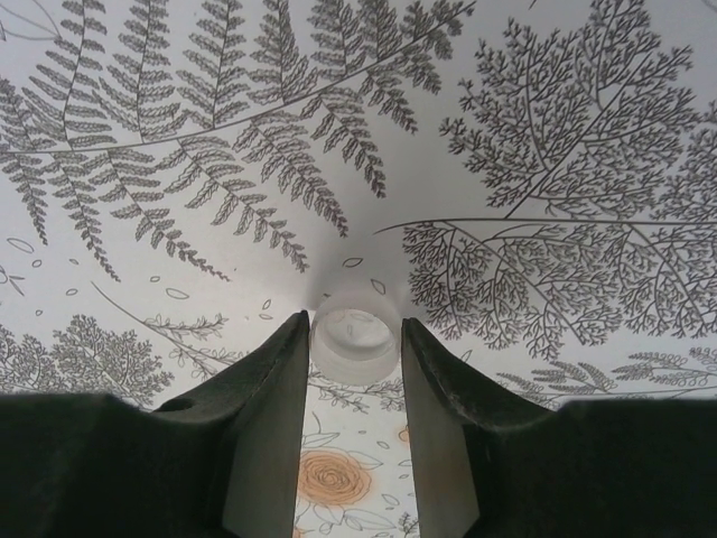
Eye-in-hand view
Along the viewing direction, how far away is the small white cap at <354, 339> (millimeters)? 159
